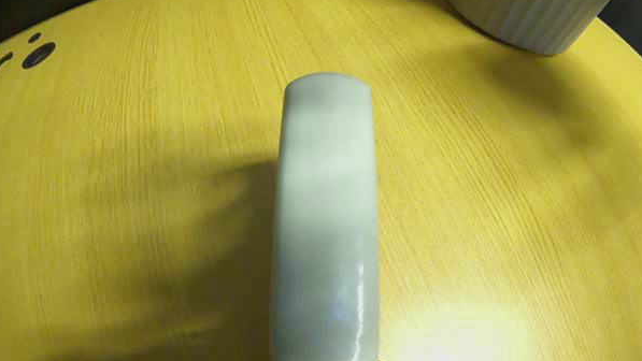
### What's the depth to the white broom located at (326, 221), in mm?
110 millimeters

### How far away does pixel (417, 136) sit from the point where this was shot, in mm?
248 millimeters

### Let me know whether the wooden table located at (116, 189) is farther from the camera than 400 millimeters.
no

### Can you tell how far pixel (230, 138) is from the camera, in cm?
24.0 centimeters

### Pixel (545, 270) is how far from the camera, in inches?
7.9 inches

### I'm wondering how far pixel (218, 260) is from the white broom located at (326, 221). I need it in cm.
11.4 centimeters

